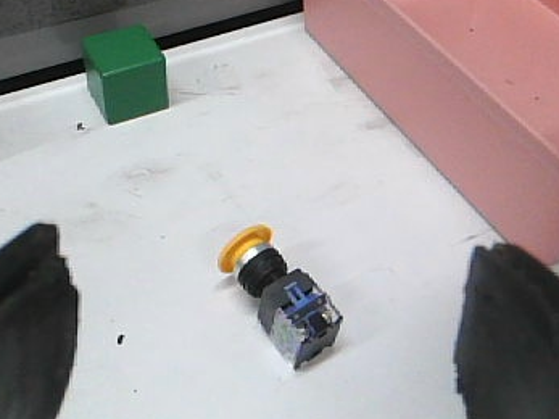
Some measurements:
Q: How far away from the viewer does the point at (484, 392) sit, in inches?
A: 4.2 inches
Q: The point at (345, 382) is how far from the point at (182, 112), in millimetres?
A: 244 millimetres
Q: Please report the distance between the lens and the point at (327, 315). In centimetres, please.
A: 44.4 centimetres
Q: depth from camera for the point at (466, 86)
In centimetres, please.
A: 48.6 centimetres
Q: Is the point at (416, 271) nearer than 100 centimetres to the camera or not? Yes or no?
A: yes
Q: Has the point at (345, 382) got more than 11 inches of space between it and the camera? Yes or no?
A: yes
